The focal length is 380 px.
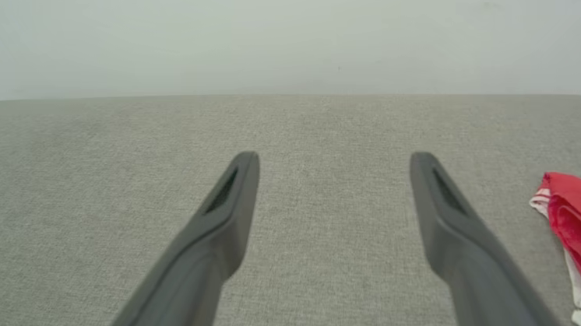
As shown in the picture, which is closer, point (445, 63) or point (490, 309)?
point (490, 309)

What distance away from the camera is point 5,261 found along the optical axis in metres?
0.310

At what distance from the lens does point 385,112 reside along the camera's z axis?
0.431 m

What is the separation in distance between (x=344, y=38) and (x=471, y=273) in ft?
1.972

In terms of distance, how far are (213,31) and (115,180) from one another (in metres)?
0.385

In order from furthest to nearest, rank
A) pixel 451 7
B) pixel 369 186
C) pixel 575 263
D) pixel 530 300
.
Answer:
pixel 451 7, pixel 369 186, pixel 575 263, pixel 530 300

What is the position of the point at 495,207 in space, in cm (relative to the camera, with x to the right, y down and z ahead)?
(16.1, 3.5, 28.6)

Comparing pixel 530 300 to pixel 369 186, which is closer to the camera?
pixel 530 300

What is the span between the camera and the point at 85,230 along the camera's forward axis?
324mm

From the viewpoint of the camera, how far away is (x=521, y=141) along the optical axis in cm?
35.3

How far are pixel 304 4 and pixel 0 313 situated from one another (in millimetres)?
537

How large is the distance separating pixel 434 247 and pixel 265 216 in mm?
232

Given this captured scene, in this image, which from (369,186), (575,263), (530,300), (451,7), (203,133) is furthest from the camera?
(451,7)

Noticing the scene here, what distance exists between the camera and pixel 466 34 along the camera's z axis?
574 millimetres

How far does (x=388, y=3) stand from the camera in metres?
0.575

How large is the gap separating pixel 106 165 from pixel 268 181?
174mm

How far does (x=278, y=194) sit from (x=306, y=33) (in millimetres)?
394

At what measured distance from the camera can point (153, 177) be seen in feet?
1.223

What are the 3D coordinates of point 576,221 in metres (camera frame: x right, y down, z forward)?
(0.195, 0.041, 0.241)

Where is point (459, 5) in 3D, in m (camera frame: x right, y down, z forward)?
(0.262, -0.245, 0.553)

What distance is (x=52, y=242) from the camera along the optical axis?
1.045 ft

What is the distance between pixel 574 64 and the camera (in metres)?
0.560

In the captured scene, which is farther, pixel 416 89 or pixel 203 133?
pixel 416 89
